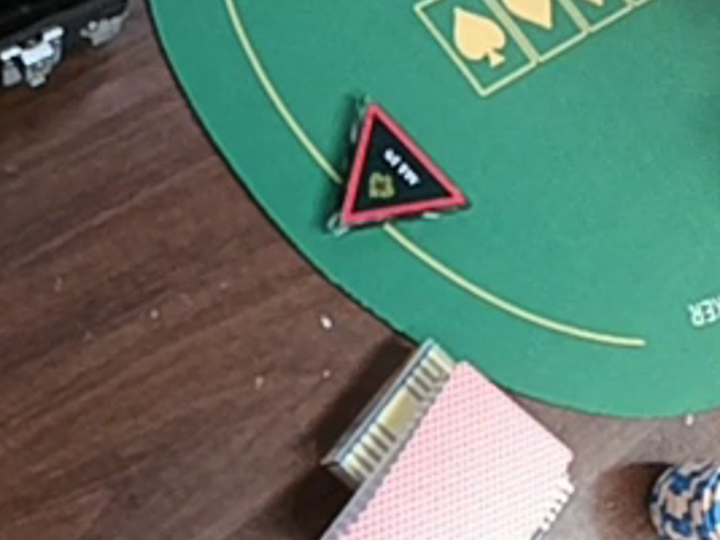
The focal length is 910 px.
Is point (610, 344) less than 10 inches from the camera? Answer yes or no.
No.
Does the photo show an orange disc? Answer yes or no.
No.
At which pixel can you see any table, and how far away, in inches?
(28, 449), 12.6 inches
